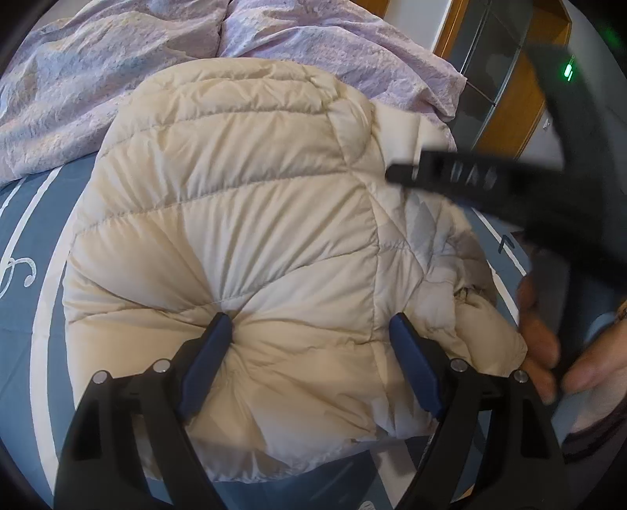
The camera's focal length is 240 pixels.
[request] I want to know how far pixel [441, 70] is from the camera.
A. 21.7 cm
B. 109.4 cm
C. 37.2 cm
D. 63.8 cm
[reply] C.
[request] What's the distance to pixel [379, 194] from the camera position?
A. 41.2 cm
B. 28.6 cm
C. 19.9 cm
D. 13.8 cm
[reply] D.
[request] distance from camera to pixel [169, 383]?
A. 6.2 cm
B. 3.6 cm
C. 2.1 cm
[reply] A.
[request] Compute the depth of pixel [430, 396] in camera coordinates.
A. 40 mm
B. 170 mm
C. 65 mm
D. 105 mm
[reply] C.
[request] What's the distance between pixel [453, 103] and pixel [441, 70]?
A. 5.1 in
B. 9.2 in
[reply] A.
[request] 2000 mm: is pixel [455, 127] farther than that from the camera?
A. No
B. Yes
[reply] A.
